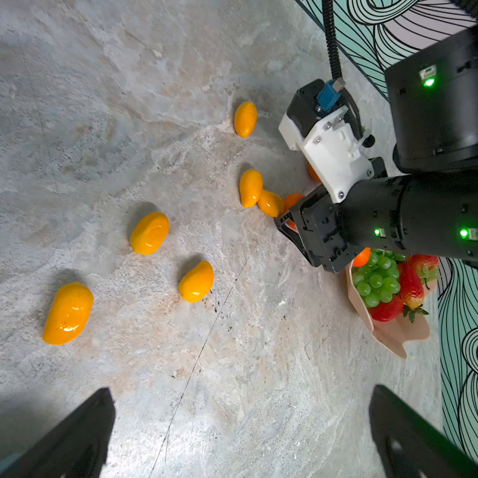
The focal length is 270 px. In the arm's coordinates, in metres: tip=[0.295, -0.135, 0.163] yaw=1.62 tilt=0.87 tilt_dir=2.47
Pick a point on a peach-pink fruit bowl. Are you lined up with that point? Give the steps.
Peach-pink fruit bowl: pixel (400, 337)
Going straight down, the gripper lands at: (124, 336)
Error right in the image: about 0.379 m
Error up in the image: about -0.036 m
Image right, in the arm's axes = (cos(yaw), sin(yaw)) = (cos(1.62), sin(1.62)) = (-0.049, 0.999)
Image up, in the arm's axes = (-sin(yaw), cos(yaw)) = (-0.999, -0.049)
Move = error right * image right + error up * image up = 0.379 * (-0.049, 0.999) + (-0.036) * (-0.999, -0.049) = (0.017, 0.380) m
Goal = tip + move = (0.295, -0.135) + (0.017, 0.380) = (0.312, 0.245) m
Distance to move = sqrt(0.017^2 + 0.380^2) = 0.380 m
Lined up (within 0.02 m)? 0.380 >= 0.02, so no
